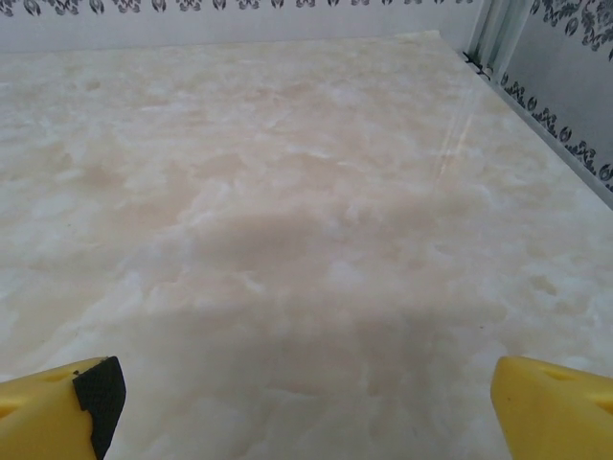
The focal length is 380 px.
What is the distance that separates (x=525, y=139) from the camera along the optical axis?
298mm

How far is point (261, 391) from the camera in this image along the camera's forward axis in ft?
0.536

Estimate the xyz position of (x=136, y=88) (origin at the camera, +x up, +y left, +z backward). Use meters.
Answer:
(0.133, 0.156, -0.342)

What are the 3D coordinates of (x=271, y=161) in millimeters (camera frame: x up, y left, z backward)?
(52, 25, -272)

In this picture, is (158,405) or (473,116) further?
(473,116)

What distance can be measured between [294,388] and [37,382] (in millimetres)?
108

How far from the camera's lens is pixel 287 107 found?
1.061 ft

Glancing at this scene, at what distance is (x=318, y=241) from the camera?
221 millimetres

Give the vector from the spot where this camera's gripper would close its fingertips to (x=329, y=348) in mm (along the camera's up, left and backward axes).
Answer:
(-18, -10, -84)

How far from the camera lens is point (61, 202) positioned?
240 mm

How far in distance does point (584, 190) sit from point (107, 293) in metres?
0.309

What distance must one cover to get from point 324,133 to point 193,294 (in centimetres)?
16.7

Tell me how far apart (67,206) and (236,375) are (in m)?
0.161

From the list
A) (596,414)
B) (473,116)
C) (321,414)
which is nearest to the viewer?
(596,414)

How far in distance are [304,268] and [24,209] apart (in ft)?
0.598

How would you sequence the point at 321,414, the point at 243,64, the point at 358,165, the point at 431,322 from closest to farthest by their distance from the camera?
the point at 321,414 → the point at 431,322 → the point at 358,165 → the point at 243,64

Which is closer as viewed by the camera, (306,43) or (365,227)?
(365,227)

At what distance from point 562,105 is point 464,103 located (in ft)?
0.375

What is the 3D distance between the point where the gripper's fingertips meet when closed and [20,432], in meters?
0.058

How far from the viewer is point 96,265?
8.14 inches

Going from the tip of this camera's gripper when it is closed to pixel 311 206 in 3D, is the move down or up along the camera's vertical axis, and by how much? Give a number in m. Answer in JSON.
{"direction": "up", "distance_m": 0.053}

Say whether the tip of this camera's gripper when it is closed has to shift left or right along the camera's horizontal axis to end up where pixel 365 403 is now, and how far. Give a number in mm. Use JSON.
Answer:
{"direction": "right", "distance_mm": 24}

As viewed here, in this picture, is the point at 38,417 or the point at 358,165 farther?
the point at 358,165

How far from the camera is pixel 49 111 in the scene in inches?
12.32

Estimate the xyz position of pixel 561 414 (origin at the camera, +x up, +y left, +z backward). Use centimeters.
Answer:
(-3.4, -4.8, -7.0)

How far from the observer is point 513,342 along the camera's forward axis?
0.181 m

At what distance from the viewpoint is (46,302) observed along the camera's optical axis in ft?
0.626
